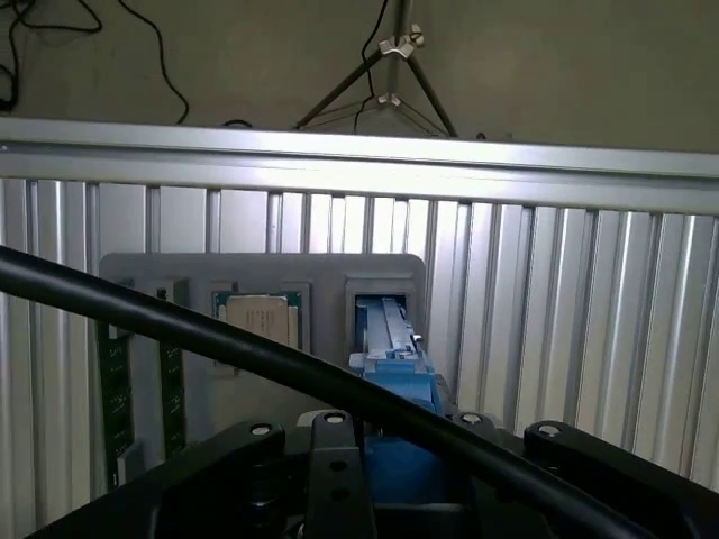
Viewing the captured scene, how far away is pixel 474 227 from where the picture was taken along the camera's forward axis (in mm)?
281

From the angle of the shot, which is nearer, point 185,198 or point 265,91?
point 185,198

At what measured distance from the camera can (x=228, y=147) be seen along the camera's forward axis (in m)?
0.277

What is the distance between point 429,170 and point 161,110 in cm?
105.5

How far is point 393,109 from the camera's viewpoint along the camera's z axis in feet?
3.502

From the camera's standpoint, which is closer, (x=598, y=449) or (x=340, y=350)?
(x=598, y=449)

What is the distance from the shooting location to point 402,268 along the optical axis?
27.6 centimetres

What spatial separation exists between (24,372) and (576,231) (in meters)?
0.378

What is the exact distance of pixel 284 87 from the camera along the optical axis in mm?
1105

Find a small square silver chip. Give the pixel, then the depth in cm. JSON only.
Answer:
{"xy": [261, 320], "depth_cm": 26.7}

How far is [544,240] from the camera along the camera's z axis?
28.1cm

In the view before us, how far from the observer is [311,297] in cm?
27.4

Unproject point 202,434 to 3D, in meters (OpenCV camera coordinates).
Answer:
(-0.103, 0.105, 0.290)

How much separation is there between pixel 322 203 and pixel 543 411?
0.199 m

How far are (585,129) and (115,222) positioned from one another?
1160 mm

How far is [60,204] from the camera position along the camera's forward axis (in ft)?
0.931

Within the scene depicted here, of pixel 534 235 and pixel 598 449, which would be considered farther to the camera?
pixel 534 235

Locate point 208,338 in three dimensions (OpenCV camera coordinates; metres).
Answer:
(-0.027, 0.011, 0.079)
